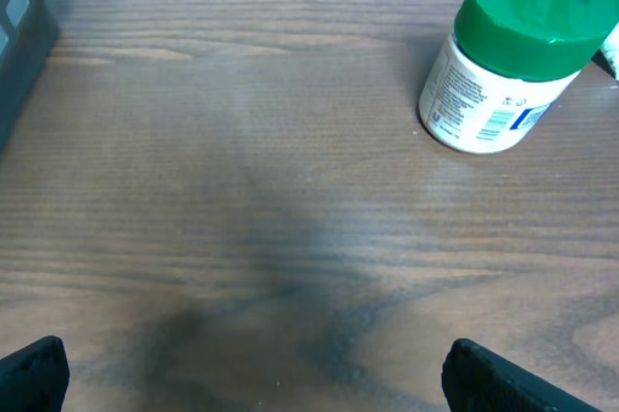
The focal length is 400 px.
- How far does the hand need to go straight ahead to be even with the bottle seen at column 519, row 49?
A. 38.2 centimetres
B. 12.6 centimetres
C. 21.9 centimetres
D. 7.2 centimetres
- B
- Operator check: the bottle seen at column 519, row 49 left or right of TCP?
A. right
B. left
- A
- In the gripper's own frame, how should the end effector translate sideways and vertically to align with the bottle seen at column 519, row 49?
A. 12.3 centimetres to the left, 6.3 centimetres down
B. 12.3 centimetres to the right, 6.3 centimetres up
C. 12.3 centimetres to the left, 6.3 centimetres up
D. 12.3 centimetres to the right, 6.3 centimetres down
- B
